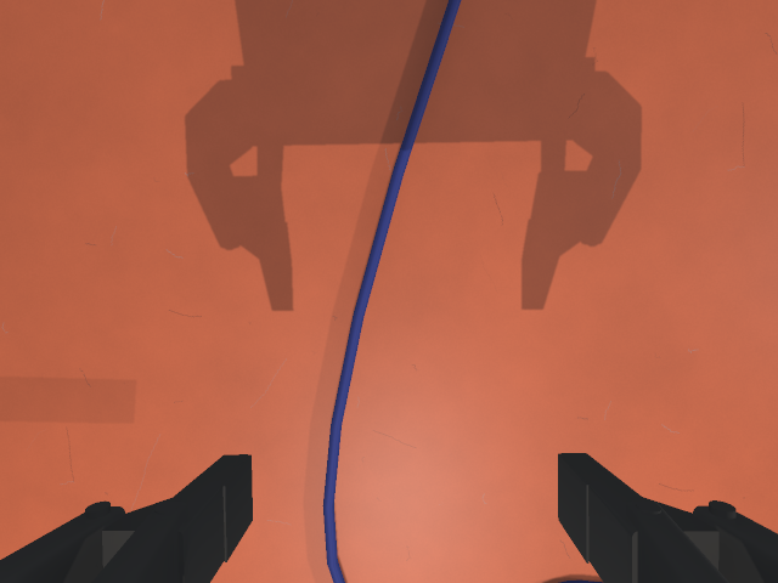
Operator: how far is the hand from the spot at pixel (558, 333) at the finger tips
(in cm) Digits only.
Robot: 10.9
Operator: how far is the hand from the spot at pixel (58, 182) at the finger tips
(in cm) Digits only.
Robot: 20.5
Operator: how far is the hand from the spot at pixel (590, 209) at the finger tips
(in cm) Digits only.
Robot: 14.4
